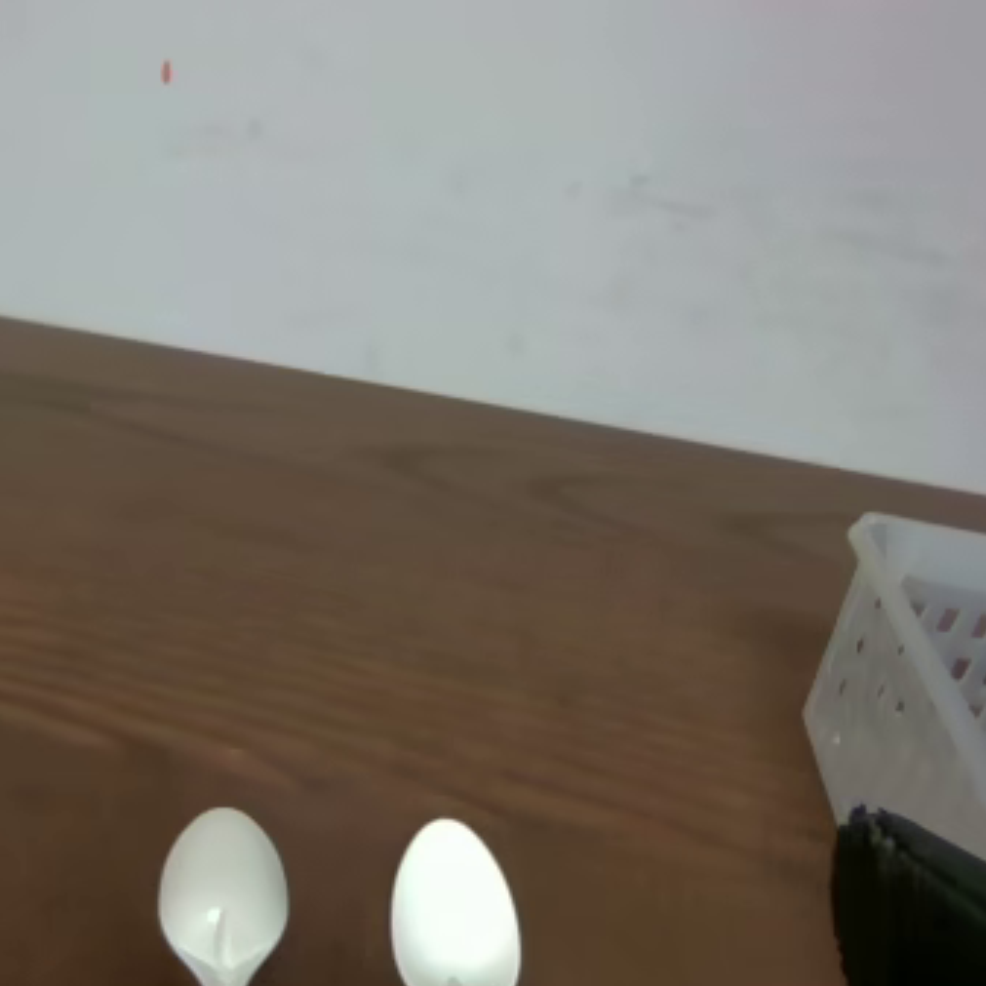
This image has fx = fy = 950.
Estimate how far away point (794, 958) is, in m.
0.29
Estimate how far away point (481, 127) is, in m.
0.52
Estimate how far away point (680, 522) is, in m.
0.52
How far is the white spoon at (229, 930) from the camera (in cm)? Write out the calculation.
Real size ≈ 3.3 cm
Endpoints: (165, 930), (282, 930)
Apparent size = 282 − 165 = 117 px
Distance = focal length × real size / apparent size = 950 × 3.3 / 117 = 26.8 cm
